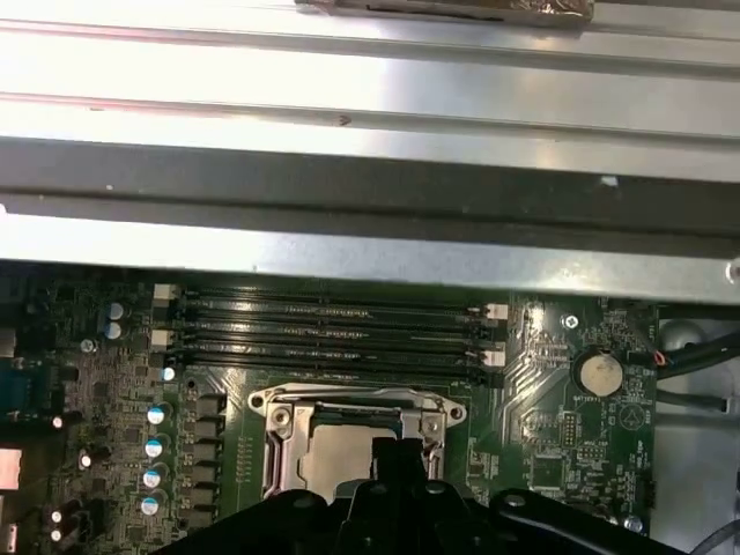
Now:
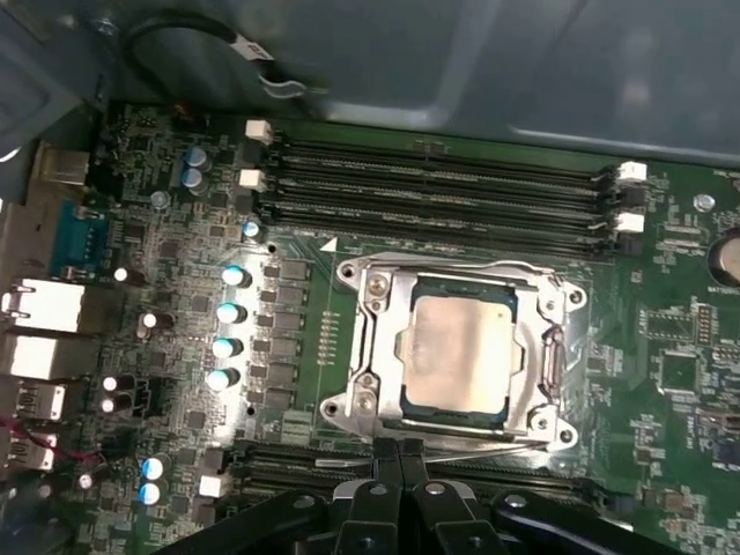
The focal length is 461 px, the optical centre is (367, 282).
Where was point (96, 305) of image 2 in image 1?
[38, 453]
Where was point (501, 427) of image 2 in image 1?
hidden
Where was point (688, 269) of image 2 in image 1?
[556, 382]
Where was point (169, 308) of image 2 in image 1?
[106, 440]
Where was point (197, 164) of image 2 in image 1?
[116, 318]
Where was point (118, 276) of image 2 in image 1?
[56, 424]
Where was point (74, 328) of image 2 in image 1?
[16, 487]
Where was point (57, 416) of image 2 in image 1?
[13, 550]
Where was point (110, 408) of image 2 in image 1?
[59, 537]
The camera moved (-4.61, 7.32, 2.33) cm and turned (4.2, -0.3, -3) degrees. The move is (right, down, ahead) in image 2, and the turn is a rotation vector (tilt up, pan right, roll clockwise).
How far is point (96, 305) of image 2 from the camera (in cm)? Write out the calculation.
Match in image 1: (38, 453)
Lens distortion: small
Without the rotation = (38, 453) rotated by (-4.2, 0.3, 3) degrees = (22, 474)
Disparity in y = 474 - 305 = 169 px
Pixels from centre = 474 - 282 = 192 px
Depth = (focal length × move down - pixels from centre × move ahead) / disparity = (461 × 7.32 - 192 × 2.33) / 169 = (3374.52 - 447.36) / 169 = 2927.16 / 169 = 17.3 cm
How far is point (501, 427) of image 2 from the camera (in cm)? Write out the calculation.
Match in image 1: hidden, so can't triangulate
Estimated depth ≈ 17.8 cm
